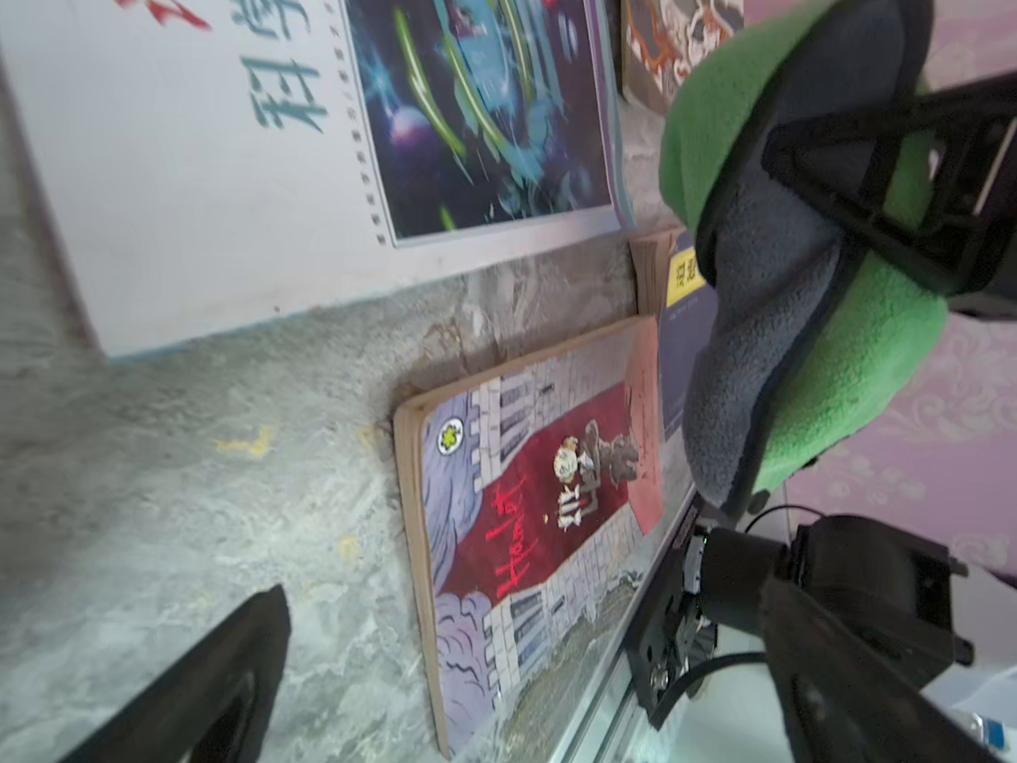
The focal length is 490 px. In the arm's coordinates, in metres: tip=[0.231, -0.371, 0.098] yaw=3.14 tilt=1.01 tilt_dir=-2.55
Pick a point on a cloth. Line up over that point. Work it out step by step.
Cloth: pixel (849, 355)
Spot straight below the gripper: (300, 518)
Gap right in the image ~ 0.141 m
Gap up in the image ~ 0.044 m
Image right, in the arm's axes = (cos(yaw), sin(yaw)) = (cos(3.14), sin(3.14)) = (-1.000, 0.002)
Image up, in the arm's axes = (-sin(yaw), cos(yaw)) = (-0.002, -1.000)
Move = gap right * image right + gap up * image up = 0.141 * (-1.000, 0.002) + 0.044 * (-0.002, -1.000) = (-0.141, -0.044) m
New position = tip + move = (0.231, -0.371) + (-0.141, -0.044) = (0.090, -0.415) m
Length of the move = sqrt((-0.141)**2 + (-0.044)**2) = 0.148 m
Lined up already (within 0.02 m)? 0.148 >= 0.02, so no
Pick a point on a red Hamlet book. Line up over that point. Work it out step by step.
Red Hamlet book: pixel (535, 524)
Spot straight below the gripper: (300, 518)
Gap right in the image ~ 0.109 m
Gap up in the image ~ -0.030 m
Image right, in the arm's axes = (cos(yaw), sin(yaw)) = (cos(3.14), sin(3.14)) = (-1.000, 0.002)
Image up, in the arm's axes = (-sin(yaw), cos(yaw)) = (-0.002, -1.000)
Move = gap right * image right + gap up * image up = 0.109 * (-1.000, 0.002) + (-0.030) * (-0.002, -1.000) = (-0.109, 0.030) m
New position = tip + move = (0.231, -0.371) + (-0.109, 0.030) = (0.122, -0.341) m
Length of the move = sqrt((-0.109)**2 + 0.030**2) = 0.113 m
Lined up already (within 0.02 m)? 0.113 >= 0.02, so no
